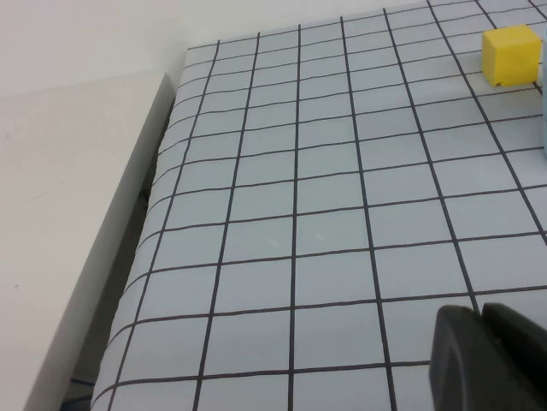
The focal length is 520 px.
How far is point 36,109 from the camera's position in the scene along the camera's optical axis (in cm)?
56.8

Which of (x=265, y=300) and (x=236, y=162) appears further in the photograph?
(x=236, y=162)

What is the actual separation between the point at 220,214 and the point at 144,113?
0.212 metres

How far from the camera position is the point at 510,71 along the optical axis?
0.389 metres

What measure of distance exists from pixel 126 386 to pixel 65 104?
39.0cm

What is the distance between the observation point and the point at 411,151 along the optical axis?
0.368m

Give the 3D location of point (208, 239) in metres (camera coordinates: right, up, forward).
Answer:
(-0.044, -0.019, 0.337)

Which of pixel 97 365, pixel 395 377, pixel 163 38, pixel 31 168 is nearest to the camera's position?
pixel 395 377

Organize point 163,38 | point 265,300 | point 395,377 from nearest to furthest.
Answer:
point 395,377
point 265,300
point 163,38

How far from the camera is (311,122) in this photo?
1.367 feet

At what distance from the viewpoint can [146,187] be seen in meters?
0.482

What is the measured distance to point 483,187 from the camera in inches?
12.91

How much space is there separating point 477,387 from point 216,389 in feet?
0.643

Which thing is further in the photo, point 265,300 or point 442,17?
point 442,17

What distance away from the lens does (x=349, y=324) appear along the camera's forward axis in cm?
27.0

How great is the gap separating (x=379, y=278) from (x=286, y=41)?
1.081 feet

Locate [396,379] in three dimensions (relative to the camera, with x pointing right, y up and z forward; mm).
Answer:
(56, -79, 243)

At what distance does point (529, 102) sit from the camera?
38.0 centimetres

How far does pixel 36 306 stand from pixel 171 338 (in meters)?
0.113

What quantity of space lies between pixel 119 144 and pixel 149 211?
0.135 meters

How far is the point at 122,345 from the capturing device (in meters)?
0.287

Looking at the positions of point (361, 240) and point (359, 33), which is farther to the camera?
point (359, 33)

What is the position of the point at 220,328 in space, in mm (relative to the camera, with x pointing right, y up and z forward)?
(-29, -64, 282)
